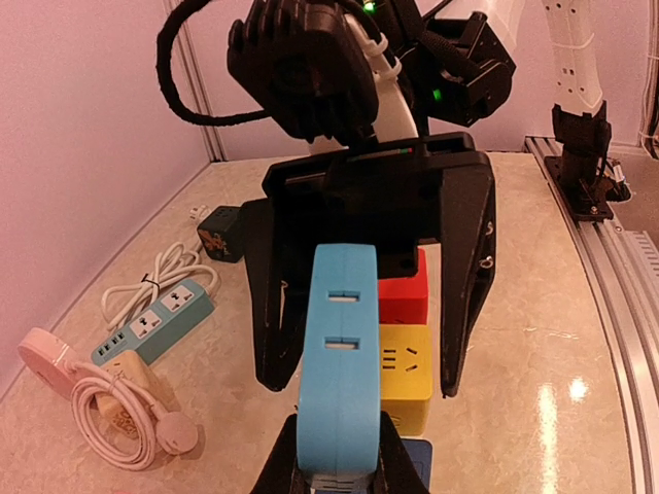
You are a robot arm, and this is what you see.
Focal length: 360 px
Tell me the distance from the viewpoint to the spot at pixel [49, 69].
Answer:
About 16.4 inches from the camera.
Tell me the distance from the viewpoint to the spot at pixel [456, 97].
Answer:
About 8.5 inches from the camera.
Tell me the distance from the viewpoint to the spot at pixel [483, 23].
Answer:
About 7.9 inches from the camera.
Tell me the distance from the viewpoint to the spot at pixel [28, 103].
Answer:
About 15.4 inches from the camera.
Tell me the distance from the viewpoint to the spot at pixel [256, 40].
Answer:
About 3.5 inches from the camera.
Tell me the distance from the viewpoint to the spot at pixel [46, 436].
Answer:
About 11.2 inches from the camera.
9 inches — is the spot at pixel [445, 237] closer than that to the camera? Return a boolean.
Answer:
True
